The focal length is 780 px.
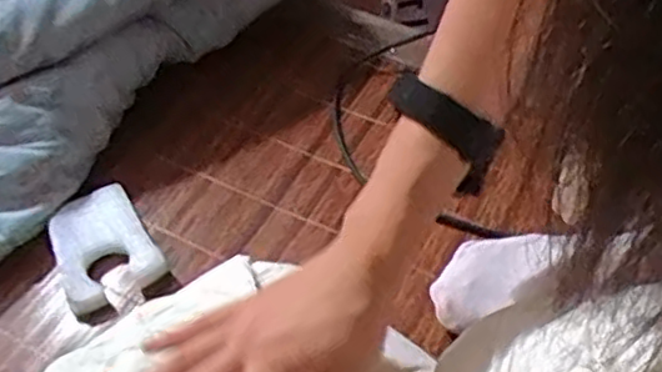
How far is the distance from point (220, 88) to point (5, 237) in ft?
0.726

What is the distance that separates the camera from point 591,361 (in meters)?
0.433

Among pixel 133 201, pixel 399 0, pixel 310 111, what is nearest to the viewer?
pixel 133 201

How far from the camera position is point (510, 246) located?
0.581 m

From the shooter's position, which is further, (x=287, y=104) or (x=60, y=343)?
(x=287, y=104)

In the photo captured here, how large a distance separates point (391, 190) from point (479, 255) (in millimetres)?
156

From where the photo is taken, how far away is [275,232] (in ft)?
2.026

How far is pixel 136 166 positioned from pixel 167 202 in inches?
1.63

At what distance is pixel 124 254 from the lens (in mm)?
601

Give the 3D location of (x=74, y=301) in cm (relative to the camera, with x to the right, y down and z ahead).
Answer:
(-18.6, 8.3, 58.1)

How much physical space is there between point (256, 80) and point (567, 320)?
0.382 metres

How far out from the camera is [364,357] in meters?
0.456

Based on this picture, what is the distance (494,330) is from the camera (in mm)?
503

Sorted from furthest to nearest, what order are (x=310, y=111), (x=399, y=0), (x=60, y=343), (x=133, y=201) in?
(x=399, y=0), (x=310, y=111), (x=133, y=201), (x=60, y=343)

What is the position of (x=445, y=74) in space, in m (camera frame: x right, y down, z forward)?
(0.067, -0.066, 0.450)

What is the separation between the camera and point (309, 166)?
65.6 centimetres

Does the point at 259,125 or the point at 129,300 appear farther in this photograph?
the point at 259,125

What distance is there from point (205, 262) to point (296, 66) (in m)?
0.225

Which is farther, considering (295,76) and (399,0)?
(399,0)

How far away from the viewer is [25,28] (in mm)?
602

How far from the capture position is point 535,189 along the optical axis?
0.614 m

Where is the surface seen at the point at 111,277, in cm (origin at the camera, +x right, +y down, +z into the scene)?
(-16.2, 6.8, 59.2)

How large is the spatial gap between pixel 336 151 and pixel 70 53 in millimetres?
227
